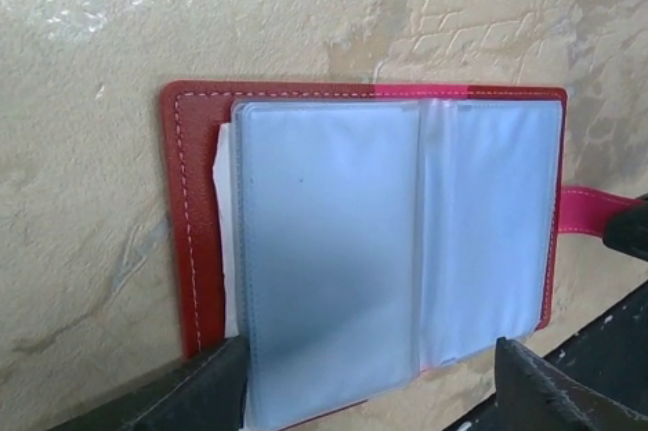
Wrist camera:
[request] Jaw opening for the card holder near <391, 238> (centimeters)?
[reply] 9.4 centimetres
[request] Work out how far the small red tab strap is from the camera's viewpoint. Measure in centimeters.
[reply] 23.1 centimetres
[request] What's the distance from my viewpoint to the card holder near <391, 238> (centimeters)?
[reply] 16.6 centimetres
